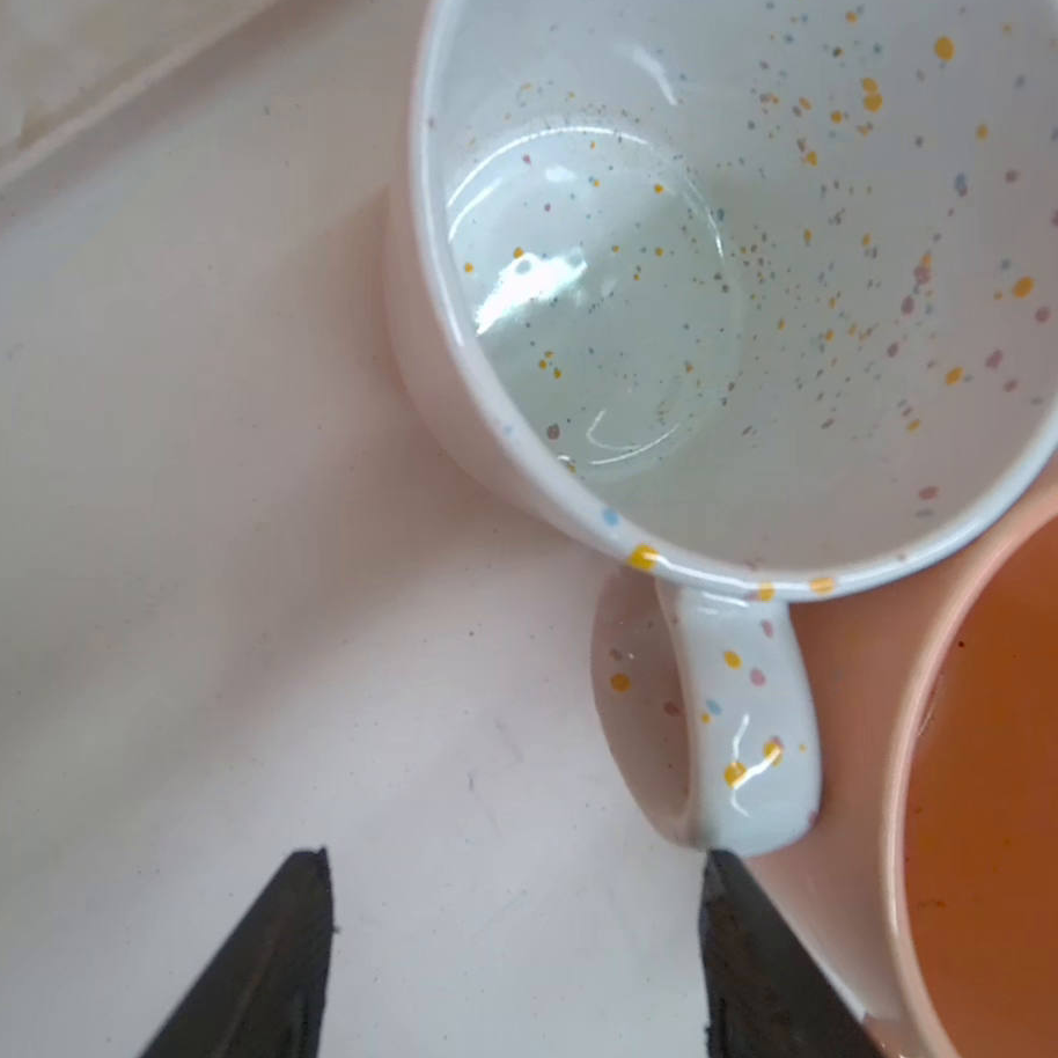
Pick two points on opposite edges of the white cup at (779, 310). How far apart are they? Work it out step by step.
Physical size ≈ 8.4 cm
Edges: (414, 75), (1034, 474)
Size in the image = √((1034 - 414)² + (474 - 75)²) = 737 px
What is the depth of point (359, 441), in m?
0.170
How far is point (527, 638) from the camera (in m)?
0.178
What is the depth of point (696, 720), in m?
0.097
